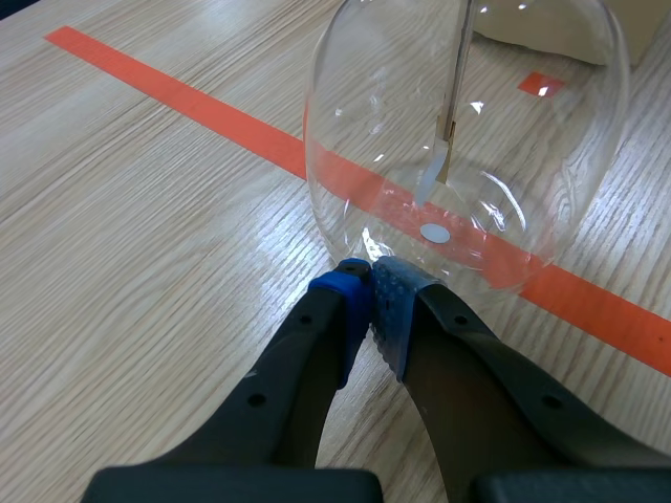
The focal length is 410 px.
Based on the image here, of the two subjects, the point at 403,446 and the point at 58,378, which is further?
the point at 58,378

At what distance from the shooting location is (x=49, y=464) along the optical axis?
0.139m

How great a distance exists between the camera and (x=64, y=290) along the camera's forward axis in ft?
0.586

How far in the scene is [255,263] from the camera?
0.575ft

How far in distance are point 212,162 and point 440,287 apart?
0.504ft

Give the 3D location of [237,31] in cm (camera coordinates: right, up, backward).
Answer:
(-7.0, 15.8, -28.3)

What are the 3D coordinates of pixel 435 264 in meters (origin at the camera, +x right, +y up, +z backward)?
(0.037, -0.002, -0.159)

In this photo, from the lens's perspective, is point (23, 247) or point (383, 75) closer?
point (23, 247)

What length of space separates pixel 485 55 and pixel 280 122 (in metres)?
0.125

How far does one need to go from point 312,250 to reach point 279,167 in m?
0.055

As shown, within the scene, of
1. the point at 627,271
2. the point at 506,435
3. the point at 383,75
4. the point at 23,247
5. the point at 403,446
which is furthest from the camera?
the point at 383,75

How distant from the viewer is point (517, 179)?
0.183m

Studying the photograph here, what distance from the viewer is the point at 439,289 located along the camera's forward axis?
101mm

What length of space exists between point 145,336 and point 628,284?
185mm

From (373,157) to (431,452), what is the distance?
131mm

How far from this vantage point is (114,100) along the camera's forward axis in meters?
0.254

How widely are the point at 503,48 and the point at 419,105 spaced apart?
0.070 metres

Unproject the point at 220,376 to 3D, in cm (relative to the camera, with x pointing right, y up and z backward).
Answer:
(-4.3, -4.3, -15.0)

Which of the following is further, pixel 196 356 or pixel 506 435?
pixel 196 356

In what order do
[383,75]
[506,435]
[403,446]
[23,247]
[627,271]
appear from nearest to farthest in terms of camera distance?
[506,435]
[403,446]
[627,271]
[23,247]
[383,75]

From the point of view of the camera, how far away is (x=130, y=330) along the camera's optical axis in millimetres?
164

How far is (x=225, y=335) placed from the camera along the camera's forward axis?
158 mm

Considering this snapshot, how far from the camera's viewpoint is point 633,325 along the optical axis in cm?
14.2
